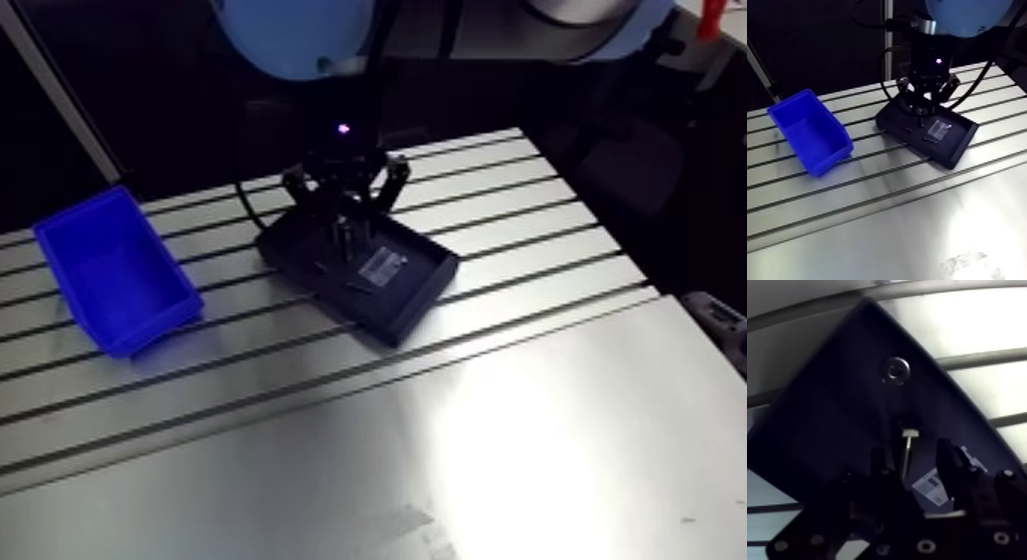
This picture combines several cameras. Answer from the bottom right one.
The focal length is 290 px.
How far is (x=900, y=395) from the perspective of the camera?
0.176 metres

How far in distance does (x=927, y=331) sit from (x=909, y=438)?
0.218 feet

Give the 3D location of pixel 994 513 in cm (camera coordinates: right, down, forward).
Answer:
(4.1, 3.5, 9.8)

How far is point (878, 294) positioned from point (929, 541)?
0.437ft

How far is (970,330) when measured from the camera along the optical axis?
0.164 meters

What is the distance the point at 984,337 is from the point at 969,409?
47 mm

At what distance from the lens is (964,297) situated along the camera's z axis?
154 mm

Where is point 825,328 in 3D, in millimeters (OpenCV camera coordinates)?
(-35, -54, 159)

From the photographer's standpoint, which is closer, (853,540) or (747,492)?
(747,492)

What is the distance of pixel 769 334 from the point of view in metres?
0.157

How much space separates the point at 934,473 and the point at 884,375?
8.4 cm

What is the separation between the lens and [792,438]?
0.183 metres

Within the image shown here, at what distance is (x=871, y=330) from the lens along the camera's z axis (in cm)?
15.5

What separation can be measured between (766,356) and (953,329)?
0.116 metres

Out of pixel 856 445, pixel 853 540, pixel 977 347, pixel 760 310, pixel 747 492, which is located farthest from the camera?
pixel 853 540

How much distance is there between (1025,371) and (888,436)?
0.346 feet

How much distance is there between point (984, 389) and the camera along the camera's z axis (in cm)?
18.5

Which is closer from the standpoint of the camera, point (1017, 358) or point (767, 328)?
point (767, 328)

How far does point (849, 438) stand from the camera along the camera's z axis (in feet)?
0.617

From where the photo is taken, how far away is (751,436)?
159 millimetres

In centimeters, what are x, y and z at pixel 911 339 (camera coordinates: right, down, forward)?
(1.3, -4.1, 14.2)

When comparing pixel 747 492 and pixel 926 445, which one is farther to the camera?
pixel 747 492

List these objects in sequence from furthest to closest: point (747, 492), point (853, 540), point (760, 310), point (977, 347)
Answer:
point (853, 540)
point (747, 492)
point (977, 347)
point (760, 310)
